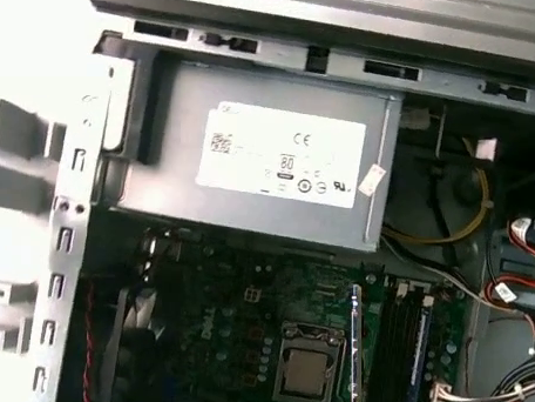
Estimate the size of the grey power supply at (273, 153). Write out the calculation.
True size ≈ 11.8 cm
Opposite edges: (153, 132), (388, 173)
Size in pixels = √((388 − 153)² + (173 − 132)²) = 239 px
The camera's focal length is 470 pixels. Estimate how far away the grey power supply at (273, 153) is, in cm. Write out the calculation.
Distance from the camera = focal length × true size ÷ size in pixels = 470 × 11.8 ÷ 239 = 23.2 cm
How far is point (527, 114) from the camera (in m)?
0.225
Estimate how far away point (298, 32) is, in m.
0.218
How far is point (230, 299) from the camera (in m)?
0.370
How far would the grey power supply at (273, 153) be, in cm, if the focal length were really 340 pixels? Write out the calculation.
Distance from the camera = focal length × true size ÷ size in pixels = 340 × 11.8 ÷ 239 = 16.8 cm
